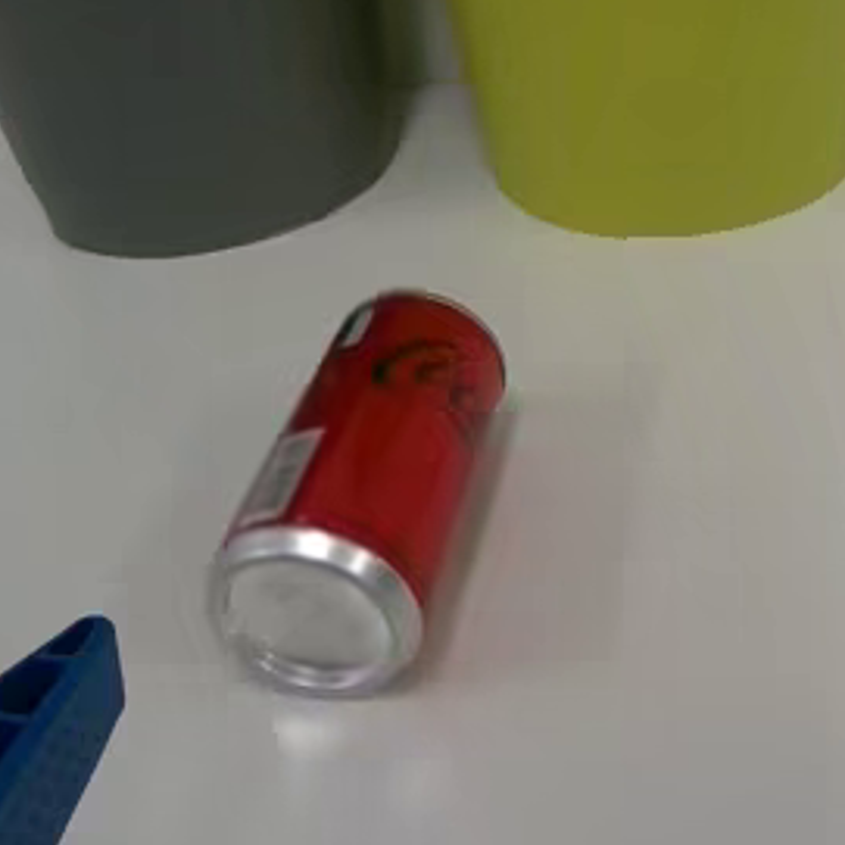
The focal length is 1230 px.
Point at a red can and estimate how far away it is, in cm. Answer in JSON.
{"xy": [366, 528], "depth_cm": 27.8}
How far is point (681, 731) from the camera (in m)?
0.280
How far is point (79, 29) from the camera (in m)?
0.442
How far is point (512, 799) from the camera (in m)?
0.269
